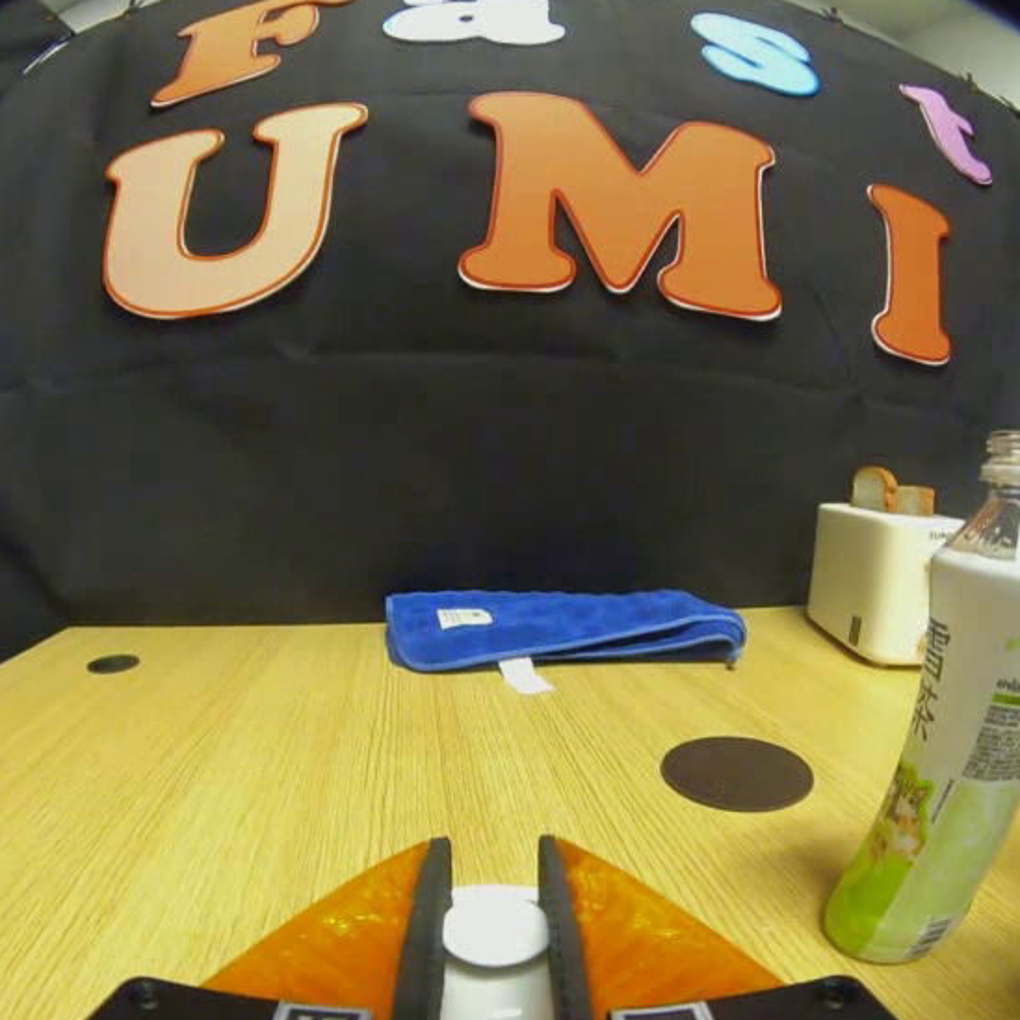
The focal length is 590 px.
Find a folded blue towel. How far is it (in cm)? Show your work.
Pixel: (565, 627)
Opposite edges: (385, 632), (745, 632)
Apparent size = 745 − 385 = 360 px
Physical size ≈ 32.8 cm
Distance = focal length × physical size / apparent size = 590 × 32.8 / 360 = 53.8 cm
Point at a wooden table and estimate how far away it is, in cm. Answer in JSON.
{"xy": [136, 792], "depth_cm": 27.8}
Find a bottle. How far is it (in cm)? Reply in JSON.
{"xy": [981, 718], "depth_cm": 11.3}
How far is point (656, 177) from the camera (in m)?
0.426
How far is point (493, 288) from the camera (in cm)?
48.3
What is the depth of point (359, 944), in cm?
9.6
